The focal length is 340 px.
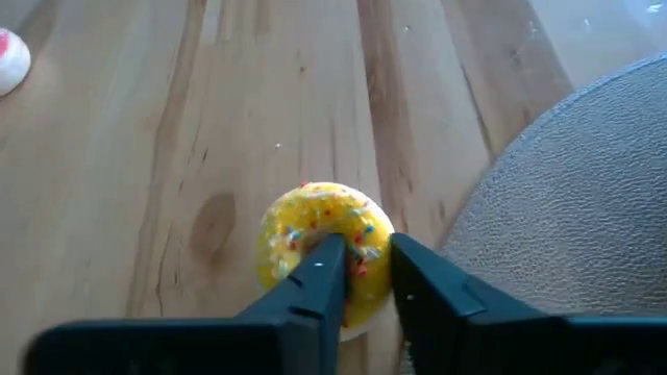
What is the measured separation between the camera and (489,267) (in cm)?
11.3

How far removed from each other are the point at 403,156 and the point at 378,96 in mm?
34

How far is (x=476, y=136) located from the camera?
5.46 inches

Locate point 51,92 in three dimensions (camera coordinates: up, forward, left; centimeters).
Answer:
(5.2, 18.1, 15.3)

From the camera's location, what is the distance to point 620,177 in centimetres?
12.3

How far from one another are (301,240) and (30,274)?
4.48 inches

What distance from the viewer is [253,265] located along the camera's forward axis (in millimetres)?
123

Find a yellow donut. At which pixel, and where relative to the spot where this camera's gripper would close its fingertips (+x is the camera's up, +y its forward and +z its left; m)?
(322, 231), offset (0.005, -0.006, 0.015)

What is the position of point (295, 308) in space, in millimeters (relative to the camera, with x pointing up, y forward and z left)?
(-22, 61, 7)

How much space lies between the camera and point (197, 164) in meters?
0.148

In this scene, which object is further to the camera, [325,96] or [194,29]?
[194,29]

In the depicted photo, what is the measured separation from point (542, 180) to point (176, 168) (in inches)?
5.85

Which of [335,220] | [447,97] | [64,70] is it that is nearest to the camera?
[335,220]

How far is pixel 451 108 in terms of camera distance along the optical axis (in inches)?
5.78

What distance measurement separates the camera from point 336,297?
0.078 metres

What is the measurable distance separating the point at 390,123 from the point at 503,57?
0.213 ft

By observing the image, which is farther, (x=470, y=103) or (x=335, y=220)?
(x=470, y=103)

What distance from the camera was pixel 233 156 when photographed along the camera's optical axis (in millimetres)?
147
